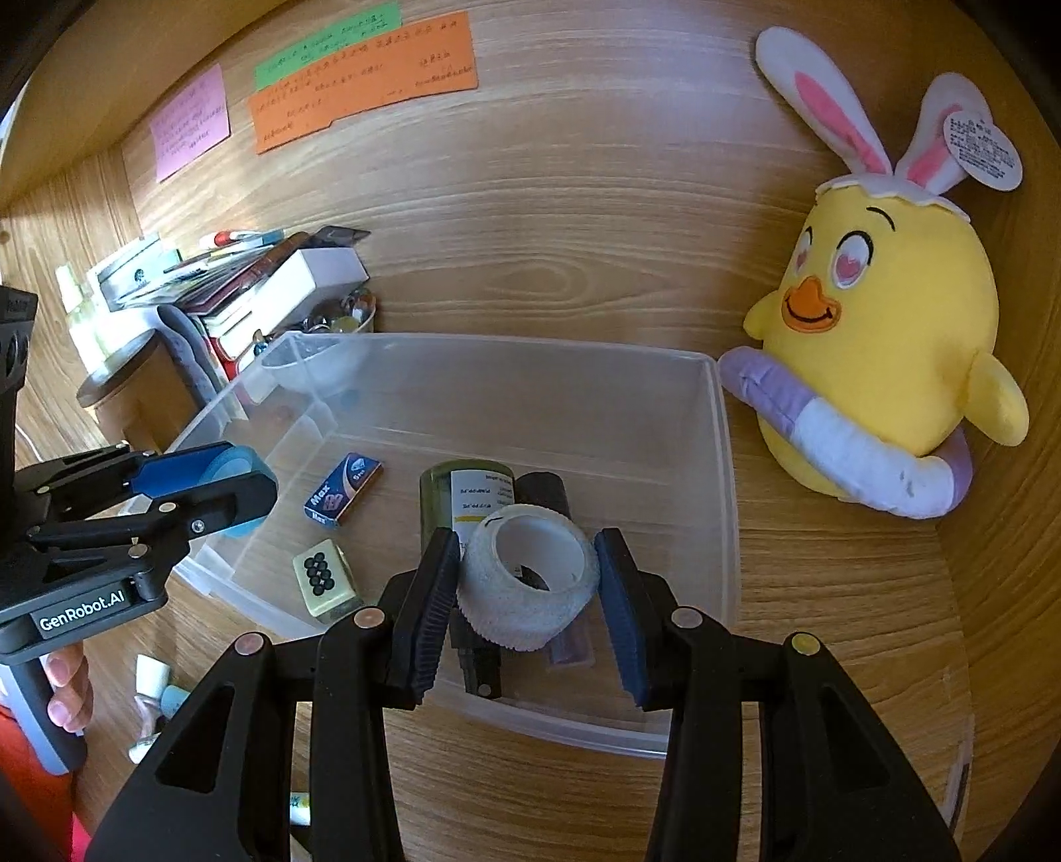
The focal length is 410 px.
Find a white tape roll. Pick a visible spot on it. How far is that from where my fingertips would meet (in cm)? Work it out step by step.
Where the fingertips would meet: pixel (527, 553), depth ≈ 12.9 cm
White tape roll: pixel (514, 615), depth ≈ 9.9 cm
Ahead = object depth - fingertip depth = 9.9 - 12.9 = -3.0 cm
Right of the fingertips ≈ -0.4 cm
Down from the fingertips ≈ 0.8 cm
Total distance = √(ahead² + right² + down²) = √((-3.0)² + (-0.4)² + 0.8²) = 3.1 cm
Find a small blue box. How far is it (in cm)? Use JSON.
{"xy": [355, 471], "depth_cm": 22.8}
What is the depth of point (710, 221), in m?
0.227
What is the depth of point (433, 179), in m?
0.247
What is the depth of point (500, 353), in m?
0.199
